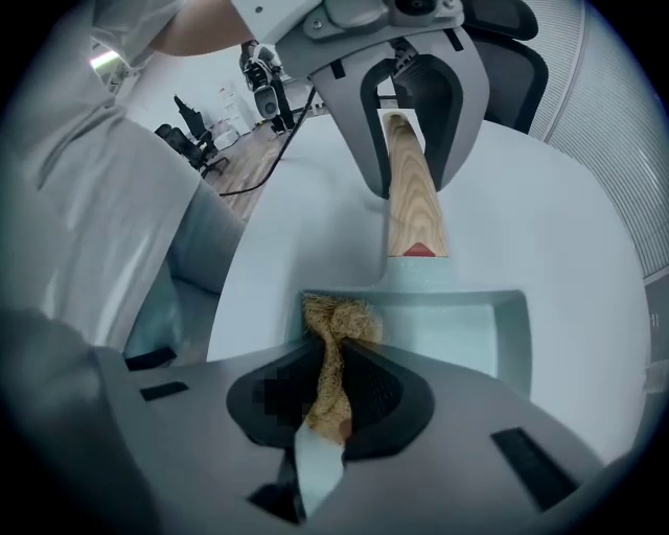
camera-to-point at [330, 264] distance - 14.4 centimeters
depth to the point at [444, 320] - 10.2 centimeters
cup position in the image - Not visible
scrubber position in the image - [341, 320]
